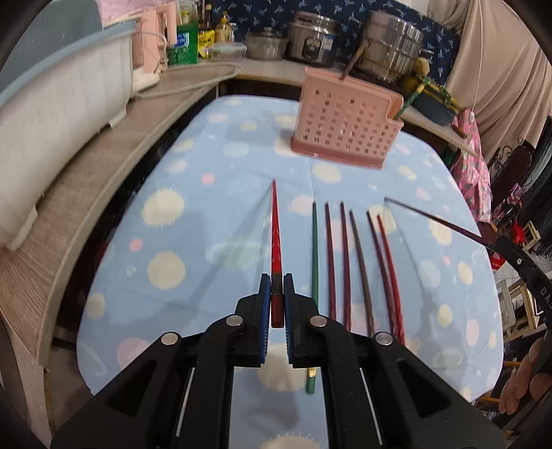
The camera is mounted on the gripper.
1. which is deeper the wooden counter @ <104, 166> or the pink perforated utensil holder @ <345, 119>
The pink perforated utensil holder sits farther back.
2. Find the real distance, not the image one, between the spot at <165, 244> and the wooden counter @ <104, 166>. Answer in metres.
Roughly 0.146 m.
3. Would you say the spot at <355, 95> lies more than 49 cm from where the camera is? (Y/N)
N
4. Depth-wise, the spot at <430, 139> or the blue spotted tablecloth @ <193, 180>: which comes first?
The blue spotted tablecloth @ <193, 180> is nearer the lens.
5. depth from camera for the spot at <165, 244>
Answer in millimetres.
It's roughly 233 mm from the lens.
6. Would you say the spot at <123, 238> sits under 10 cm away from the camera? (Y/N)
N
